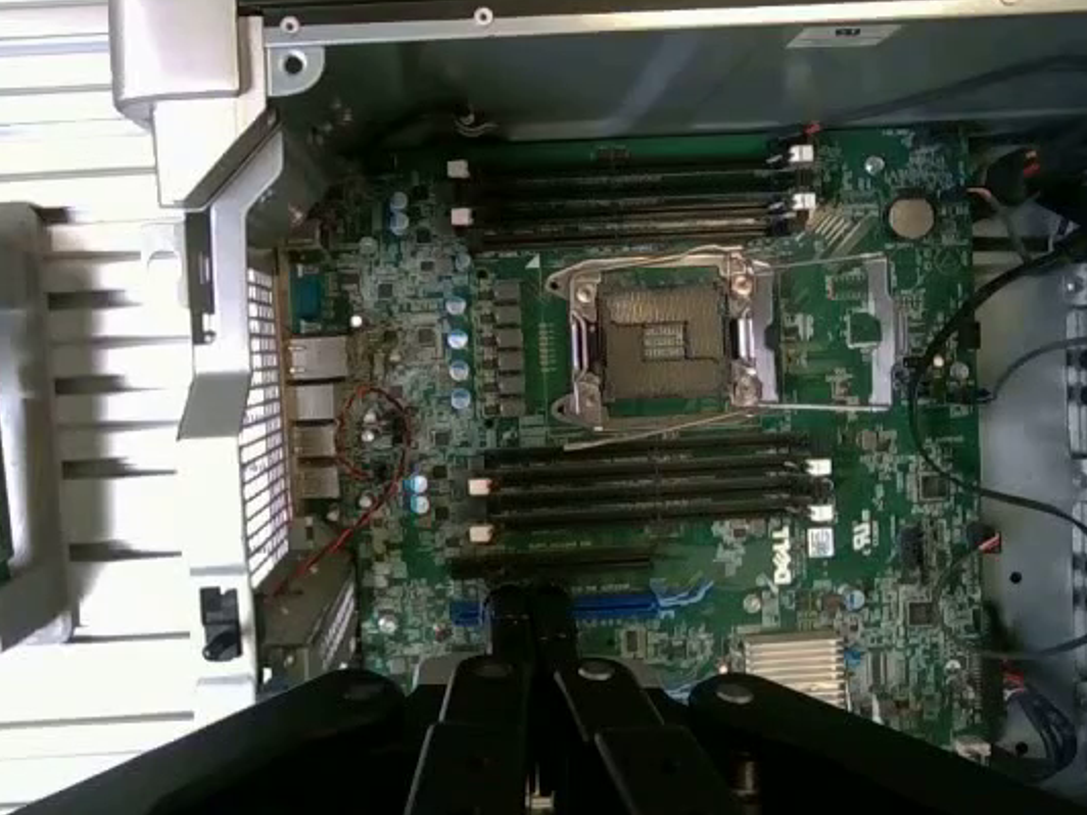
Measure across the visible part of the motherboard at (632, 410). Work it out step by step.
True size ≈ 23.3 cm
Endpoints: (623, 142), (641, 661)
Size in pixels = sqrt((641 - 623)^2 + (661 - 142)^2) = 519 px
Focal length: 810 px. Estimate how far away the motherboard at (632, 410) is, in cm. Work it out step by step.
Distance = focal length * true size / size in pixels = 810 * 23.3 / 519 = 36.4 cm
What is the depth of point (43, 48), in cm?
37.2
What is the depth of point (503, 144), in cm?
35.4
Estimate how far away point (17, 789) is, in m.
0.381
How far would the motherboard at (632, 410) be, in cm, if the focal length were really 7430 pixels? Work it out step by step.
Distance = focal length * true size / size in pixels = 7430 * 23.3 / 519 = 333.6 cm
